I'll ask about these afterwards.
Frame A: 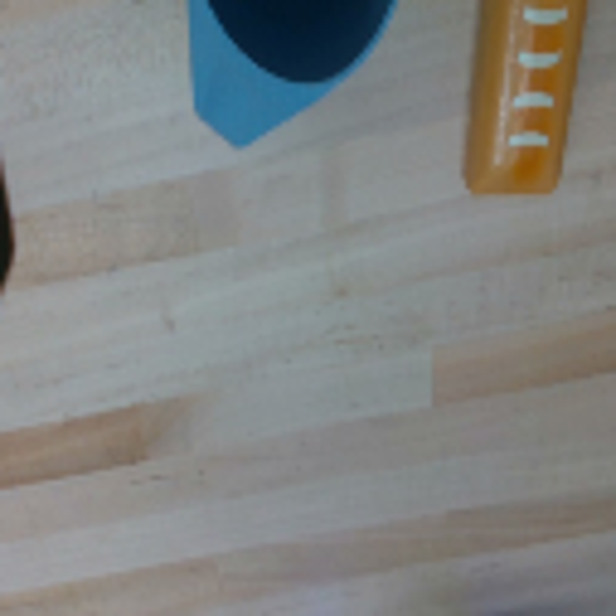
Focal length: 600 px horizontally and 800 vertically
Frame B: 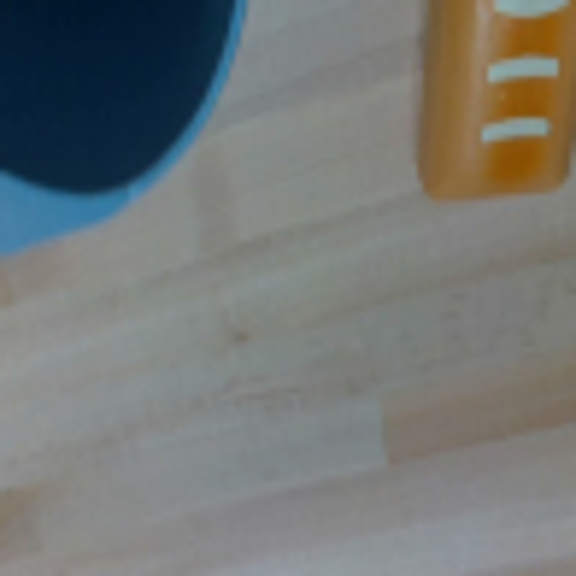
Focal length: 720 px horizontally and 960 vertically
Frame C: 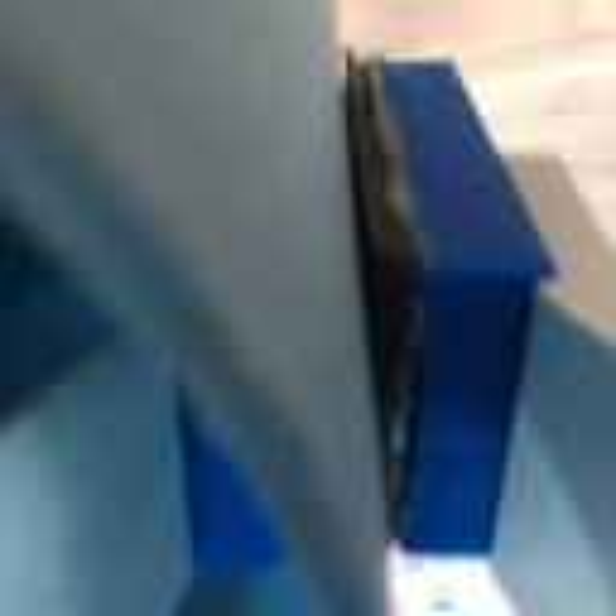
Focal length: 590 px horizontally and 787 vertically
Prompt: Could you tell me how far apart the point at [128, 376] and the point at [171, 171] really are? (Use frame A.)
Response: Around 11.1 cm

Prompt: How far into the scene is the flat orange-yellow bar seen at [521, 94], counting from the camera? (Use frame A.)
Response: Around 30.0 cm

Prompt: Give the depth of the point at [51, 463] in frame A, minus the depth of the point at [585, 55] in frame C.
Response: 8.9 cm

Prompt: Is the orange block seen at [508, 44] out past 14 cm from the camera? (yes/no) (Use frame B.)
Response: Yes

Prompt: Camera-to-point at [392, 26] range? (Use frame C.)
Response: Around 31.3 cm

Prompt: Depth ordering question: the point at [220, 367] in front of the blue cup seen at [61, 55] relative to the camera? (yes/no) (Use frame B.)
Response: No

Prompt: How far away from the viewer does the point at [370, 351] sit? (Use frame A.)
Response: Around 38.4 cm

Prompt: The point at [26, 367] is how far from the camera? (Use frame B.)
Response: Around 29.2 cm

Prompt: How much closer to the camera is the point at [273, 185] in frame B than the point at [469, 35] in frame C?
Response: 5.8 cm

